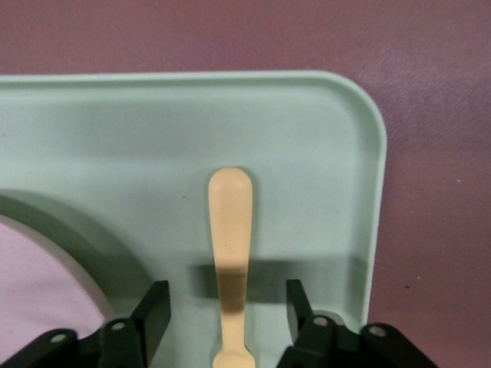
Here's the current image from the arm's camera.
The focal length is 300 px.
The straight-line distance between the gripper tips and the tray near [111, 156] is 96 mm.
